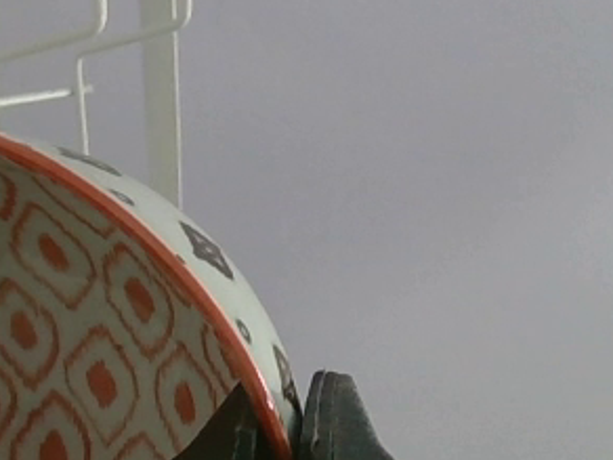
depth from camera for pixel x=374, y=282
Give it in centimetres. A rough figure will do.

I'd estimate 54 centimetres.

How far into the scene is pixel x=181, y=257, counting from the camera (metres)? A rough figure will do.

0.12 metres from the camera.

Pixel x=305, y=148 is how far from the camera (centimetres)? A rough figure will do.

Looks like 52 centimetres.

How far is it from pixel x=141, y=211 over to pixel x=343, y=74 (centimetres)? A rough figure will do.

Around 40 centimetres, point to point.

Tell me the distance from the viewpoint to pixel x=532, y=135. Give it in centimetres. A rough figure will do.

Approximately 54 centimetres.

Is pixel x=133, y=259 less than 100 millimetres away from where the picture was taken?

nope

